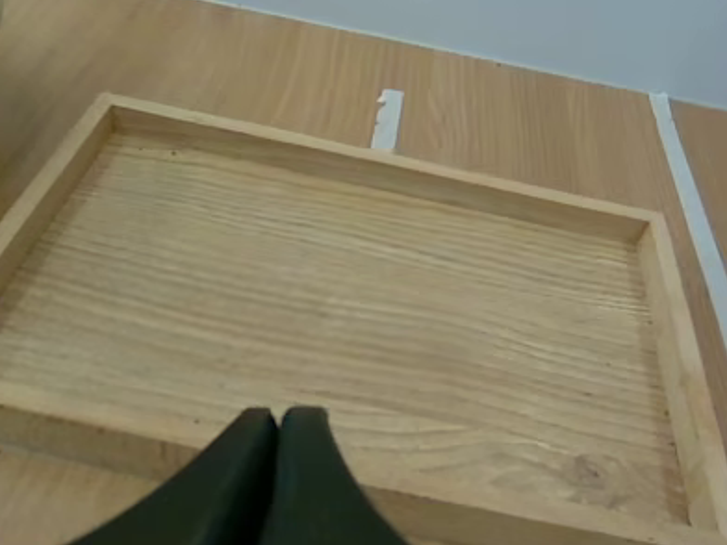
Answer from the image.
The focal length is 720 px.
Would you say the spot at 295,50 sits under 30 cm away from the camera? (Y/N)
N.
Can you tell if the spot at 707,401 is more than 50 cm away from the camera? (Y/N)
N.
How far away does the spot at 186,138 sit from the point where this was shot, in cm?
Approximately 32.2 cm.
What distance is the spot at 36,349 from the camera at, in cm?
The camera is 24.2 cm from the spot at 36,349.
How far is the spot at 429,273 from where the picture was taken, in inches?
Maybe 11.6 in.
